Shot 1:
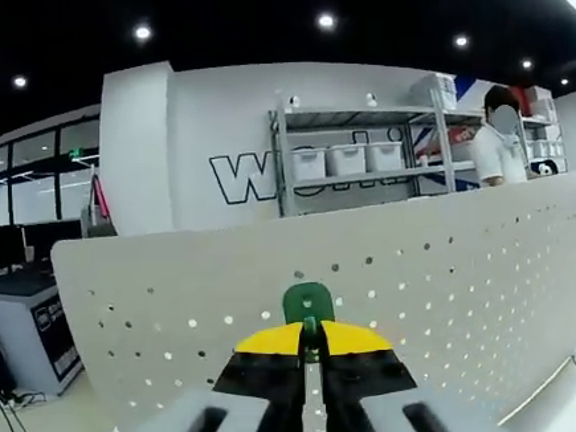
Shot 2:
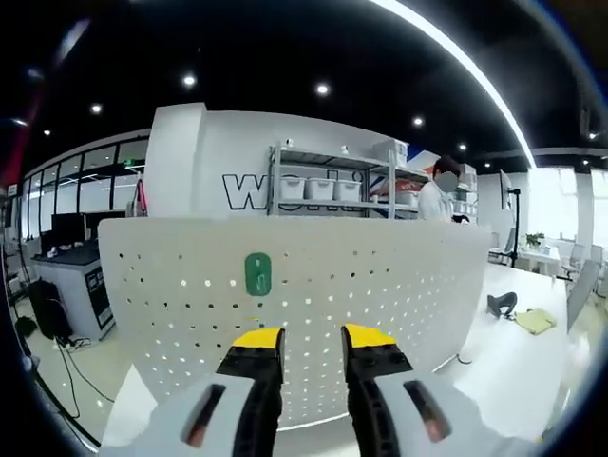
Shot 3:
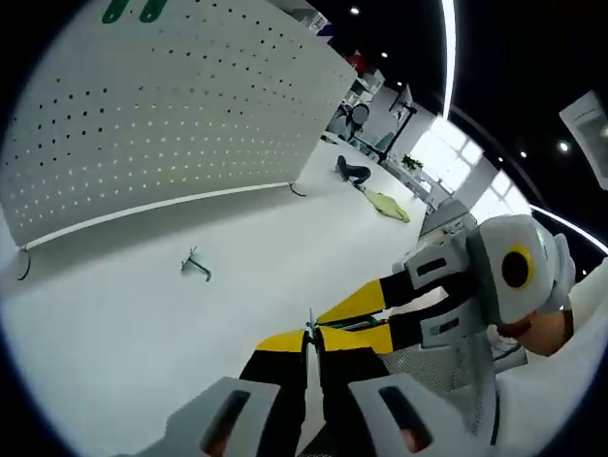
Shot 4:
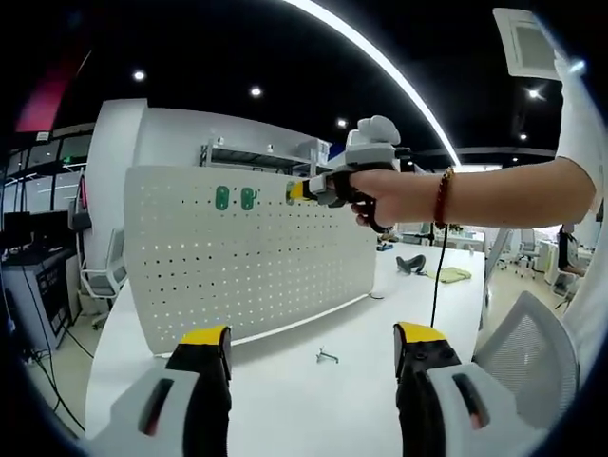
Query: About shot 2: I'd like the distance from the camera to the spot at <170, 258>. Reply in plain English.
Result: Relative to the camera, the spot at <170, 258> sits at a depth of 16.0 cm.
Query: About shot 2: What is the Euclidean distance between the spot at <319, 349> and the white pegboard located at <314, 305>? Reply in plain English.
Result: Measured in 3D, the distance from the spot at <319, 349> to the white pegboard located at <314, 305> is 6.7 cm.
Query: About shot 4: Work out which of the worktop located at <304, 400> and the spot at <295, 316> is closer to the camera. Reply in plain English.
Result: In the comparison between the worktop located at <304, 400> and the spot at <295, 316>, the closer to the camera is the worktop located at <304, 400>.
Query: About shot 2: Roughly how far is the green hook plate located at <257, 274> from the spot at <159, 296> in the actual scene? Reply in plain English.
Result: The real-world distance between the green hook plate located at <257, 274> and the spot at <159, 296> is approximately 11.4 cm.
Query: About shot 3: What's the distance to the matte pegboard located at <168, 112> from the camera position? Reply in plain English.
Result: The depth of the matte pegboard located at <168, 112> is 20.4 cm.
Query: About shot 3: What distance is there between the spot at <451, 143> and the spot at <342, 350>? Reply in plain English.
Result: Straight-line distance, the spot at <451, 143> to the spot at <342, 350>: 611.7 cm.
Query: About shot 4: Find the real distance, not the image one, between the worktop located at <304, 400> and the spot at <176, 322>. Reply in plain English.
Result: Between the worktop located at <304, 400> and the spot at <176, 322>, the distance is 27.3 cm.
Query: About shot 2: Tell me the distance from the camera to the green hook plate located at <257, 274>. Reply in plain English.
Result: By my estimate, the green hook plate located at <257, 274> is 18.9 cm from the camera.
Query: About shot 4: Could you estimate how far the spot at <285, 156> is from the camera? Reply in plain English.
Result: The z-distance from the camera to the spot at <285, 156> is 262.3 cm.
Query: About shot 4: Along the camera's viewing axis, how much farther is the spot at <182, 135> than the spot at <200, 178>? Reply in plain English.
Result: The extra depth of the spot at <182, 135> over the spot at <200, 178> is 180.6 cm.
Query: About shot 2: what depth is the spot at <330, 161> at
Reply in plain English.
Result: The estimated depth of the spot at <330, 161> from the camera is 246.6 cm.
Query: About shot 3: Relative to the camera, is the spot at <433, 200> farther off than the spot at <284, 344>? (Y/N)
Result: Y
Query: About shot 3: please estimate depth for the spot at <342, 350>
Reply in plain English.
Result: The camera is separated from the spot at <342, 350> by 7.4 cm.
